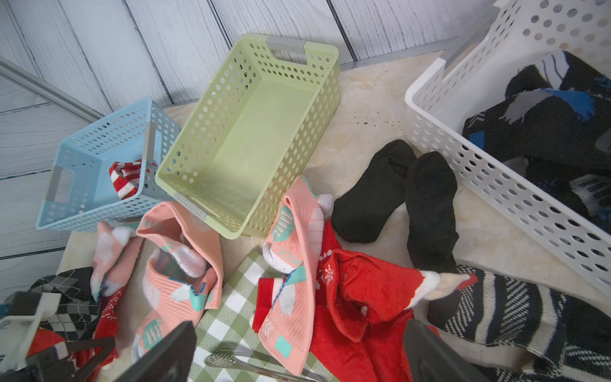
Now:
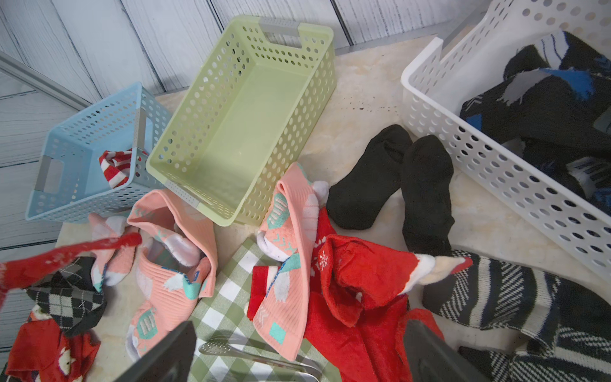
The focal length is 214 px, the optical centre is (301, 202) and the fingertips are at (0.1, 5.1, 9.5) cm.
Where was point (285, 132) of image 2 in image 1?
[292, 147]
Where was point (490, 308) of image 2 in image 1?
[496, 324]
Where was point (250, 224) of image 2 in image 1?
[256, 236]
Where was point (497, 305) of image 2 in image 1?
[503, 321]
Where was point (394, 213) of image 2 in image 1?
[398, 227]
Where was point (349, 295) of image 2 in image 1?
[355, 309]
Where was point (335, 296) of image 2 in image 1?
[341, 310]
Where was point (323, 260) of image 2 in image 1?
[329, 274]
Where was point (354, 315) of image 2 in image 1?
[359, 330]
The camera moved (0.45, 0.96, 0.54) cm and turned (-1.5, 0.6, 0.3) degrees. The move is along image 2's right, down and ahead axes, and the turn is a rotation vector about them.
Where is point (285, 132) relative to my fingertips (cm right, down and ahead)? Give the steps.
In image 1: (292, 147)
Lens distortion: small
Without the rotation = (292, 147) rotated by (1.5, -0.6, -0.3) degrees = (289, 141)
Shift in y = 141 - 132 = 9 px, too small to triangulate
Depth by eye: about 29.2 cm
Right of the camera: about -2.1 cm
Down from the camera: about -8.9 cm
From the fingertips = (right, down, depth) - fingertips = (-2.1, -8.9, 29.2) - (0.1, 5.1, 9.5) = (-2.2, -14.0, 19.7) cm
Would closing now pinch that exact spot? no
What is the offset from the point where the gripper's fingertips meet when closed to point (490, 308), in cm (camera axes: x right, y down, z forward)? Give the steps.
In image 1: (496, 324)
Lens distortion: small
Without the rotation = (496, 324) rotated by (1.5, -0.6, -0.3) degrees = (490, 315)
Shift in y = 315 - 308 = 7 px, too small to triangulate
Depth by eye: about 23.1 cm
Right of the camera: about 20.5 cm
Down from the camera: about 10.6 cm
From the fingertips = (right, down, depth) - fingertips = (20.5, 10.6, 23.1) - (0.1, 5.1, 9.5) = (20.4, 5.5, 13.6) cm
Would closing now pinch that exact spot? no
